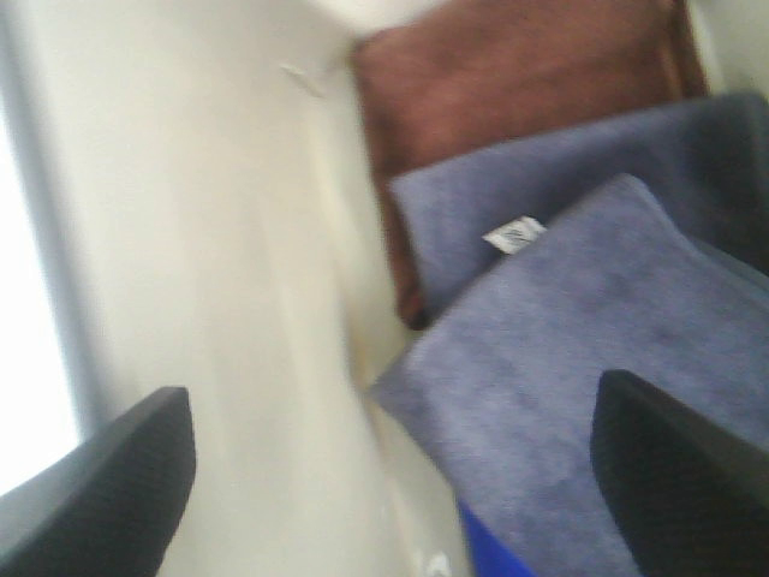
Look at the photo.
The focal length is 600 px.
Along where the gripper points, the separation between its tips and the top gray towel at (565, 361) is 117 mm.
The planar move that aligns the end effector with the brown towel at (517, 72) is 71 mm to the right and 56 mm up.
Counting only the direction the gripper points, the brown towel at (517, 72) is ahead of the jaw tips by 215 mm.
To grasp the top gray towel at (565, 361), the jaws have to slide right.
